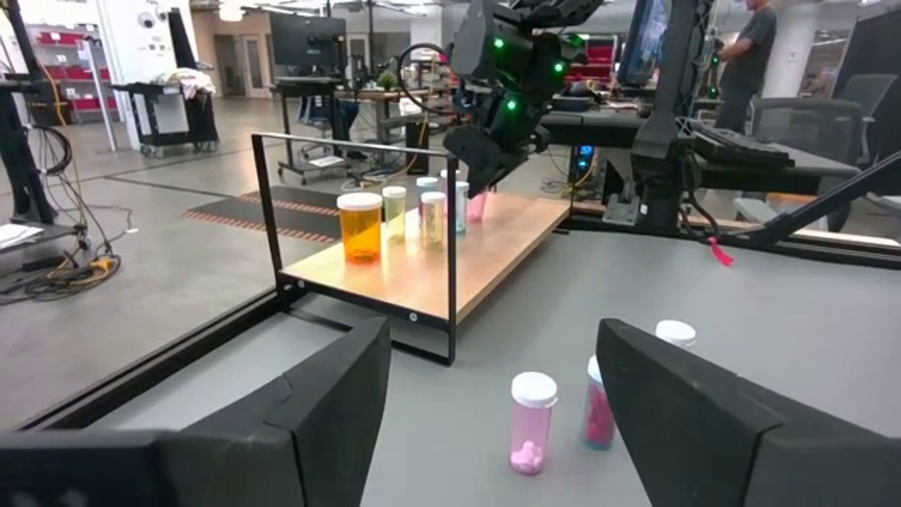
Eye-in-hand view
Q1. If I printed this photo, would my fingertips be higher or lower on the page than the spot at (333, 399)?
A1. Higher.

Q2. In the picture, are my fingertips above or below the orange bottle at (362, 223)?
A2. Below.

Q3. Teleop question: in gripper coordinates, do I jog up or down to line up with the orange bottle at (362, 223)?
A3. down

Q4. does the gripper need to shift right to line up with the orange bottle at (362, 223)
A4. Nope.

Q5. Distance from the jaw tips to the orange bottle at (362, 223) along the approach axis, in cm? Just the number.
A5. 36.5

